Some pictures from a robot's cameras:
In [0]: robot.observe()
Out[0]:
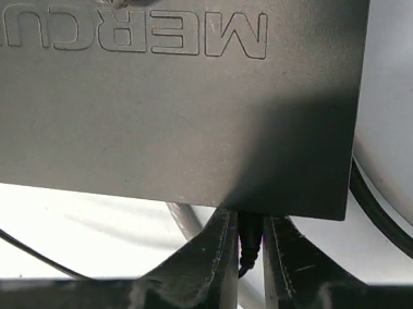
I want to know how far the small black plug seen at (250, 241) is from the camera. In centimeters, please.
~13.4 centimetres
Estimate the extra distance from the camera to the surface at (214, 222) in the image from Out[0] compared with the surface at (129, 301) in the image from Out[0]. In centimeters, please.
~8.0 centimetres
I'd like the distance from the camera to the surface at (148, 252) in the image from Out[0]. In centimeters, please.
~17.7 centimetres
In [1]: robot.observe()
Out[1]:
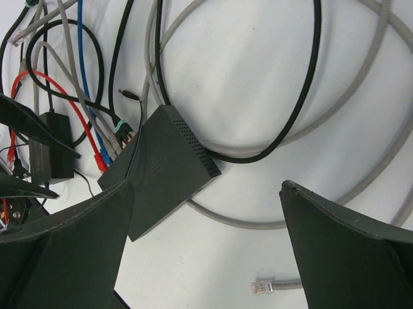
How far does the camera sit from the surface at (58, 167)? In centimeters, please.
~38.0 centimetres
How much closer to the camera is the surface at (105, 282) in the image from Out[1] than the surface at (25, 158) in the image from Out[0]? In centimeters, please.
3.2 centimetres
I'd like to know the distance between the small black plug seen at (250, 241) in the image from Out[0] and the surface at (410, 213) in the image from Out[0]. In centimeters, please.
~6.2 centimetres
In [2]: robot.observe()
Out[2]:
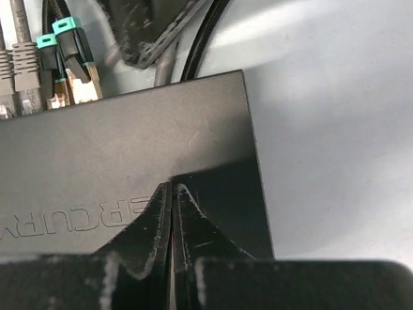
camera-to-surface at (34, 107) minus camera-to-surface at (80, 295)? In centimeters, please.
~12.7 centimetres
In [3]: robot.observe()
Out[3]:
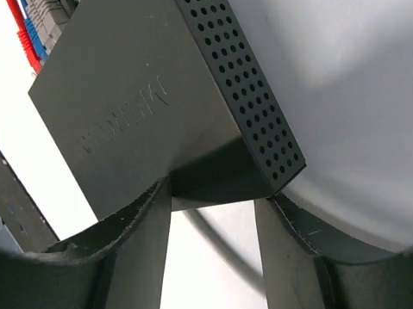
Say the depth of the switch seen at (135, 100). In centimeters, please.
~14.4 centimetres
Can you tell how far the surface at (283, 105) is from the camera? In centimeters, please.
~13.9 centimetres
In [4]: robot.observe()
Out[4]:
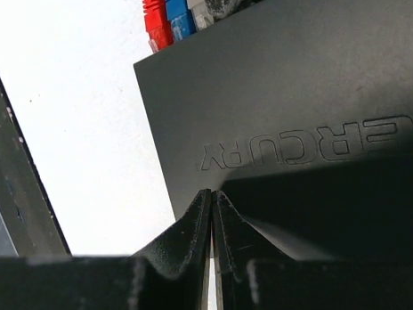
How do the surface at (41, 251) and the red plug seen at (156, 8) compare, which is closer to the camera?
the red plug seen at (156, 8)
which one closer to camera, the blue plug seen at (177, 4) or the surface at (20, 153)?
the blue plug seen at (177, 4)
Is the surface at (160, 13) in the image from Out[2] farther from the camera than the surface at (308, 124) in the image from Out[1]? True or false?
false
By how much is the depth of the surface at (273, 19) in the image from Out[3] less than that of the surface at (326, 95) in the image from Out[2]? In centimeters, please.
3.9 centimetres
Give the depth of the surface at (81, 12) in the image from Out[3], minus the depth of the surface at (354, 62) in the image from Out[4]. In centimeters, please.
4.2 centimetres
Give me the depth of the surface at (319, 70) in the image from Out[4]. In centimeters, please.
~11.0 centimetres
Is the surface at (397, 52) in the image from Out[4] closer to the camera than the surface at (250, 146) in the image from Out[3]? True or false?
true
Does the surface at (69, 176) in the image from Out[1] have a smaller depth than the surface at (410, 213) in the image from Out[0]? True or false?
false
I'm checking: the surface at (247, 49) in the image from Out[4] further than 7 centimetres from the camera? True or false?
true
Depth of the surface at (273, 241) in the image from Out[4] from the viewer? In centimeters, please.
~13.9 centimetres
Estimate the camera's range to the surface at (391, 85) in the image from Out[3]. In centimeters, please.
~11.1 centimetres
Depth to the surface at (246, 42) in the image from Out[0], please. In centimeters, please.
~11.0 centimetres
